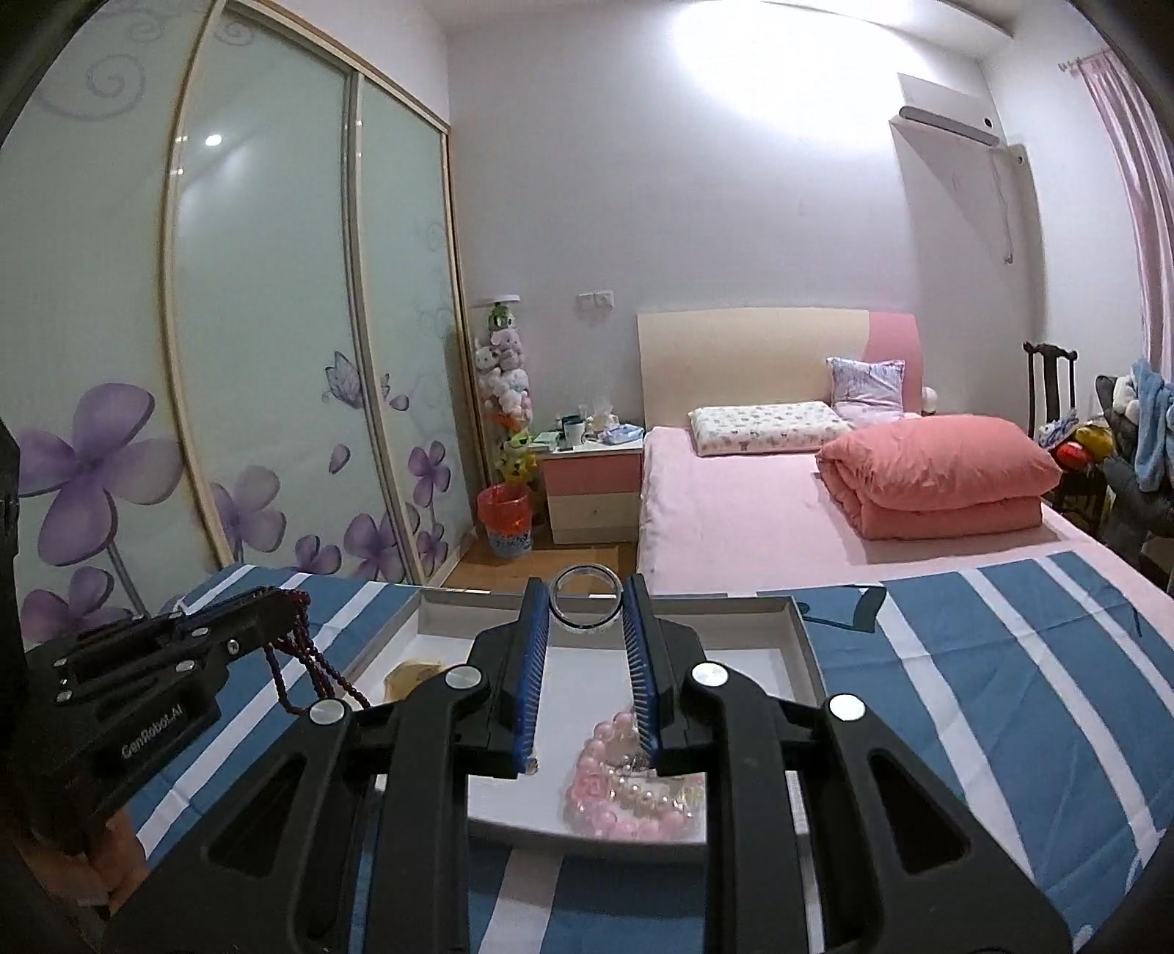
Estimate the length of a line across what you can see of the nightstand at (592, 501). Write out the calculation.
Actual span ≈ 46.8 cm
Opposite edges: (591, 442), (594, 542)
Span in pixels = √((594 − 591)² + (542 − 442)²) = 100 px
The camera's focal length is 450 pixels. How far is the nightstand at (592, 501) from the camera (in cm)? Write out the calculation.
Distance = focal length × actual span ÷ span in pixels = 450 × 46.8 ÷ 100 = 210.6 cm
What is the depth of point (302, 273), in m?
1.091
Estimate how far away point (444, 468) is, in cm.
199.6
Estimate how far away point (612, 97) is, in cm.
172.2
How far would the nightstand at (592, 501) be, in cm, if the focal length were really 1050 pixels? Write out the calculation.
Distance = focal length × actual span ÷ span in pixels = 1050 × 46.8 ÷ 100 = 491.4 cm
